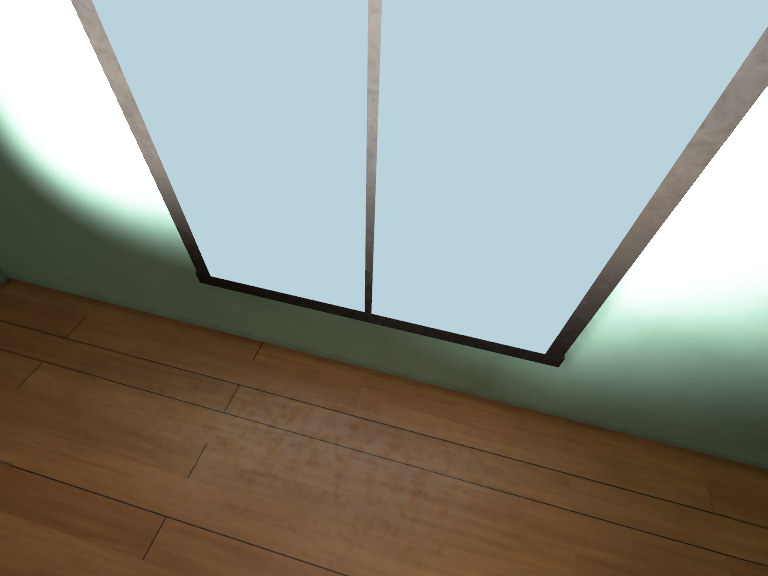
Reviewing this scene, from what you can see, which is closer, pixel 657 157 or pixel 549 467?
pixel 657 157

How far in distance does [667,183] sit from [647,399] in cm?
94.2

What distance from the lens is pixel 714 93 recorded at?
2.230ft

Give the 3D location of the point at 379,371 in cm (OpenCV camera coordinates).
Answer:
(-2.0, 38.0, 176.0)

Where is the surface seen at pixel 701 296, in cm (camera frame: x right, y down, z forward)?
(84.3, 2.3, 102.6)

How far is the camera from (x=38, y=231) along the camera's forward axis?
1618mm

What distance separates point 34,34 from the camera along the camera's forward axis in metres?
0.956

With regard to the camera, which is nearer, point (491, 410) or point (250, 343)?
point (491, 410)

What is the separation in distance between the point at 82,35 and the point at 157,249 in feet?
2.449

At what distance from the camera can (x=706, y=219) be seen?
87.2 centimetres

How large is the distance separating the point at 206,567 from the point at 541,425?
1.337m

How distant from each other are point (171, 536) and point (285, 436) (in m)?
0.474

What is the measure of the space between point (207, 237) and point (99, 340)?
0.958 meters

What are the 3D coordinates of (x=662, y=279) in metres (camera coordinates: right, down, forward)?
(0.733, -0.022, 1.018)

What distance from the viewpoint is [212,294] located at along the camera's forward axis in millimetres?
1636

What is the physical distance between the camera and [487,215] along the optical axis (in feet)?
3.215

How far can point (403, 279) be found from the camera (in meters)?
1.233

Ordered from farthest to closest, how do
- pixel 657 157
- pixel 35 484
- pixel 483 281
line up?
1. pixel 35 484
2. pixel 483 281
3. pixel 657 157

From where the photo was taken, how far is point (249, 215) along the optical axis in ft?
3.923

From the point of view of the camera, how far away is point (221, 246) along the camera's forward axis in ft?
4.406

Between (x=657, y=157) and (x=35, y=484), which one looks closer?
(x=657, y=157)

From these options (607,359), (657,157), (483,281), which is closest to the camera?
(657,157)

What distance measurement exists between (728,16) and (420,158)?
560 millimetres
